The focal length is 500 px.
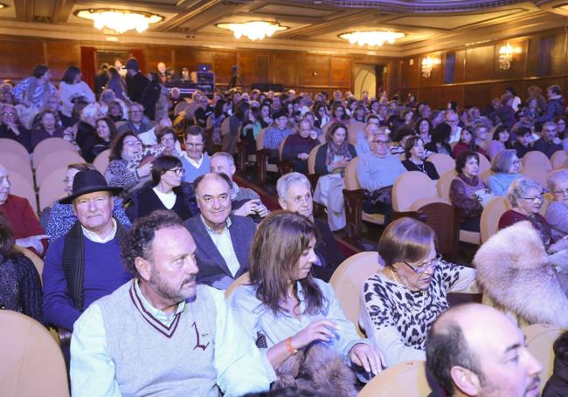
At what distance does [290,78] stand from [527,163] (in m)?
11.2

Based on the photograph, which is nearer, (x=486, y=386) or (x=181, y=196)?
(x=486, y=386)

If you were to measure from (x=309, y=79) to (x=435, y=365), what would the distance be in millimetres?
15915

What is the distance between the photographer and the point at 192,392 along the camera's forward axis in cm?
154

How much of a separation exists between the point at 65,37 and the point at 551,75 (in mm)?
12423

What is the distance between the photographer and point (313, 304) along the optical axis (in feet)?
6.04

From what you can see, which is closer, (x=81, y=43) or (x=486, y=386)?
(x=486, y=386)

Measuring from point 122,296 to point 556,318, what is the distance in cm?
153

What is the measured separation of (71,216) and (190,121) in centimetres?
771

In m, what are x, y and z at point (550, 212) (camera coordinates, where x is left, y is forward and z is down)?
(-1.83, 3.40, 0.10)

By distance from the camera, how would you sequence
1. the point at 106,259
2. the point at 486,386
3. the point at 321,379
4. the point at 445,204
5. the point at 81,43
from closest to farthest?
the point at 486,386 → the point at 321,379 → the point at 106,259 → the point at 445,204 → the point at 81,43

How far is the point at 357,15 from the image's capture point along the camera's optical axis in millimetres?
11055

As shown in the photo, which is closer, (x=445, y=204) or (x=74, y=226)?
(x=74, y=226)

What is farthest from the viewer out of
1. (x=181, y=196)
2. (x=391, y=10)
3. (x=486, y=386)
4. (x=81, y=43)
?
(x=81, y=43)

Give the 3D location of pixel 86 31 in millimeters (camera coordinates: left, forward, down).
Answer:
(5288, 13289, -4459)

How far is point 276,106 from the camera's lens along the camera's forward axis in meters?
9.77

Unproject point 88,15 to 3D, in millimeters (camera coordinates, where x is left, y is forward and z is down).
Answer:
(4466, 11375, -4197)

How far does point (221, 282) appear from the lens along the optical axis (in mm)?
2504

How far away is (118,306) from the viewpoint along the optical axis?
149 cm

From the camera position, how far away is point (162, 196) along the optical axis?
10.7 feet

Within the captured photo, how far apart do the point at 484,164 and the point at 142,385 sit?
16.9 ft

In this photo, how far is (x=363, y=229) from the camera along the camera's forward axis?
18.1ft

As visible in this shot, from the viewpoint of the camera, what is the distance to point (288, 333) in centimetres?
181
